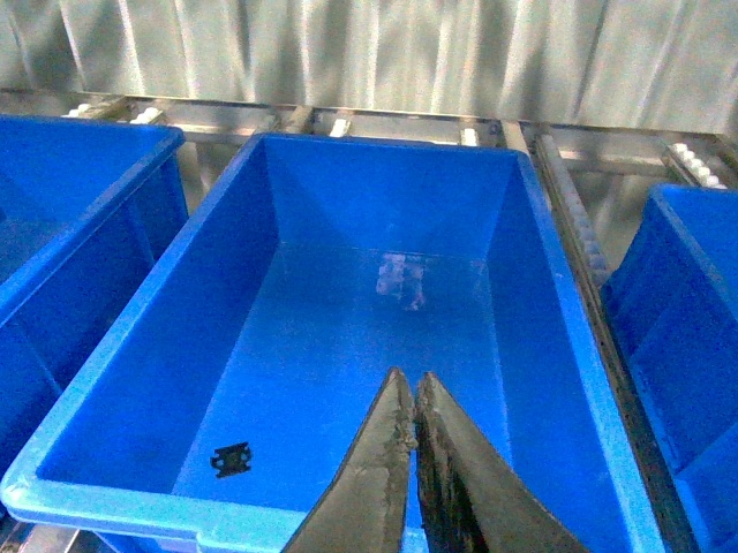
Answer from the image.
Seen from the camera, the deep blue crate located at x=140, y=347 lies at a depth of 0.349m.
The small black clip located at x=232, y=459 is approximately 0.038m in width.
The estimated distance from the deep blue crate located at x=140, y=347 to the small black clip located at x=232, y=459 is 0.148m.
